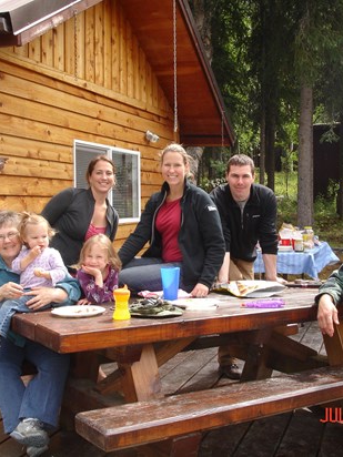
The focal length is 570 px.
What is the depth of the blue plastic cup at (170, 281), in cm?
310.9
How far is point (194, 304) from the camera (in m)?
3.120
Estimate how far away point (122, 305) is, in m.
2.752
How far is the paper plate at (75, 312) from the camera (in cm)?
289.3
